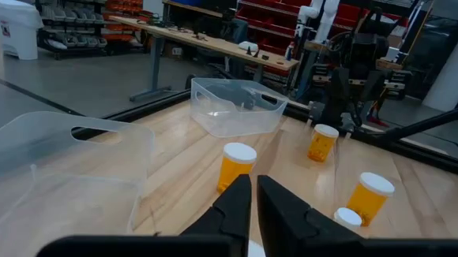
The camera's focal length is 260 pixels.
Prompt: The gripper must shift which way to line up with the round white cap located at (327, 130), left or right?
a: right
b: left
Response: a

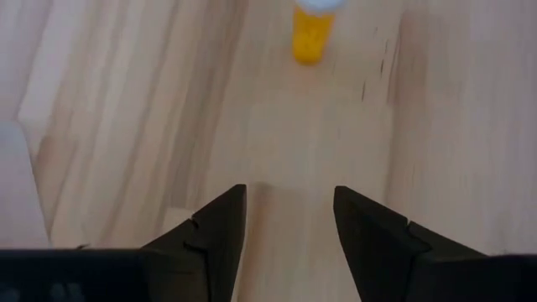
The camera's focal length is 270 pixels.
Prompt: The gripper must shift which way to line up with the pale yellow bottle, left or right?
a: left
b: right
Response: b

